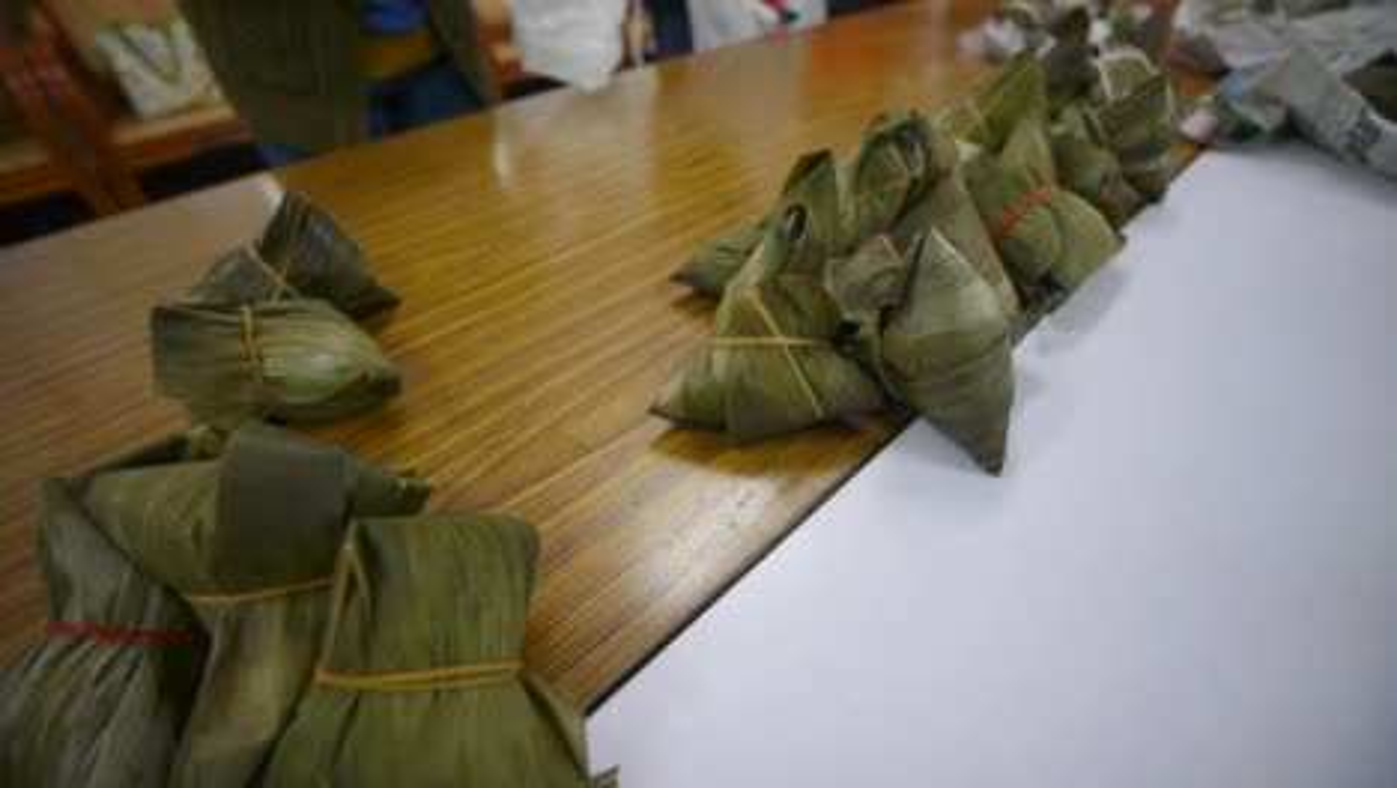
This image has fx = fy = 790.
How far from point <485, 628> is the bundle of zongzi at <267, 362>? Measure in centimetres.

It's about 17.8 cm.

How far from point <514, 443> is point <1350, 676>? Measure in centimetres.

It's about 32.4 cm.

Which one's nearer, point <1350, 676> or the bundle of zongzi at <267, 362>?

The nearer one is point <1350, 676>.

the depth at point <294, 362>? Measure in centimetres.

Roughly 33.7 cm.

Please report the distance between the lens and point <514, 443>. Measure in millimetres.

It's roughly 352 mm from the lens.

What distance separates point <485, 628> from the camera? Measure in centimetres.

It's 23.2 cm away.

